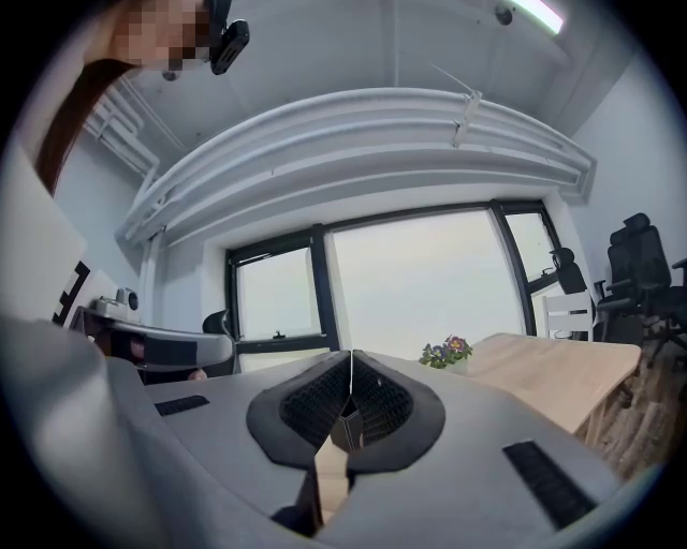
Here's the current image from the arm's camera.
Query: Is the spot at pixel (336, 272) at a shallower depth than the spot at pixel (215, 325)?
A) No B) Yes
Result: A
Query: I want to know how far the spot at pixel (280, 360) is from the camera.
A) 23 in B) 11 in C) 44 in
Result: C
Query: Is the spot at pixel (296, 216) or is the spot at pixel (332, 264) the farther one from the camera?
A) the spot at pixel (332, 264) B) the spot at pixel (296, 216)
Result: A
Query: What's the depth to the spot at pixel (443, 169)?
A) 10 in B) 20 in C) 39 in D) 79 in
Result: C
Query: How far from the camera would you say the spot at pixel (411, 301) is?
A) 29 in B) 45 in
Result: B
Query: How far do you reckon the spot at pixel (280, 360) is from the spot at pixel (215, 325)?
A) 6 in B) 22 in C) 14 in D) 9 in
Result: B
